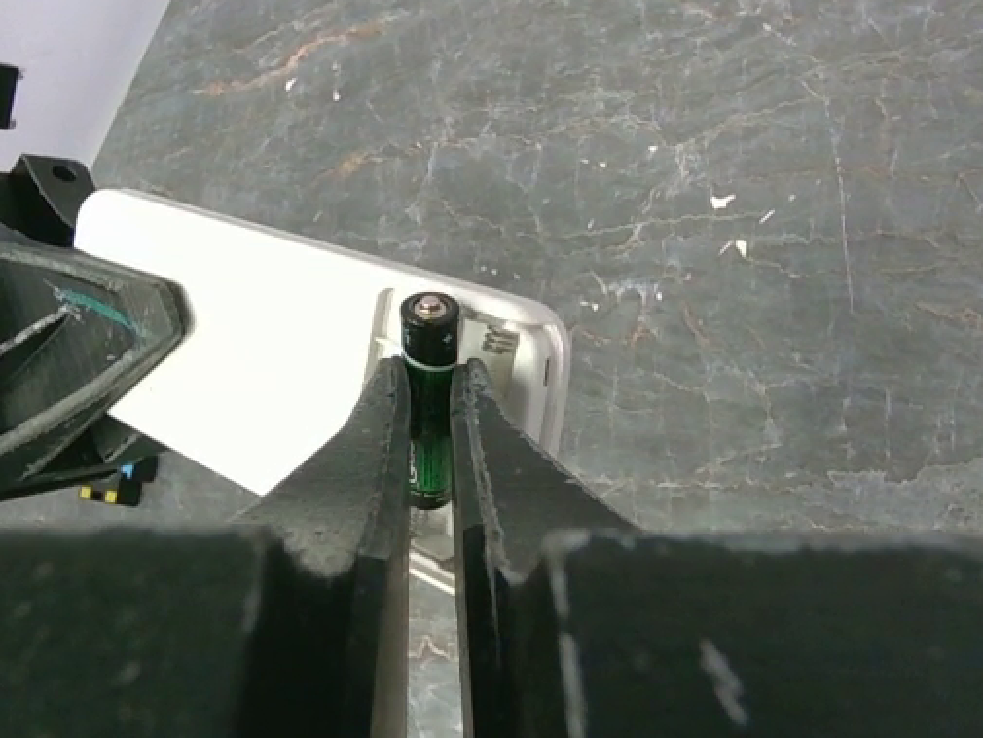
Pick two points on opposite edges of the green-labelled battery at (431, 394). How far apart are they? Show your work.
Physical span ~ 3.7 cm
Edges: (431, 293), (431, 509)
Apparent span = 509 - 293 = 216 px
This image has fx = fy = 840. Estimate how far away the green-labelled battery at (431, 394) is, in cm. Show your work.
Distance = focal length * physical span / apparent span = 840 * 3.7 / 216 = 14.4 cm
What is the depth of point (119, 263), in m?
0.196
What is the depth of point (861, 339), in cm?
33.9
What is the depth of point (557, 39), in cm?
46.9
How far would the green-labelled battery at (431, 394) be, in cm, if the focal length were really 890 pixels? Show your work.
Distance = focal length * physical span / apparent span = 890 * 3.7 / 216 = 15.2 cm
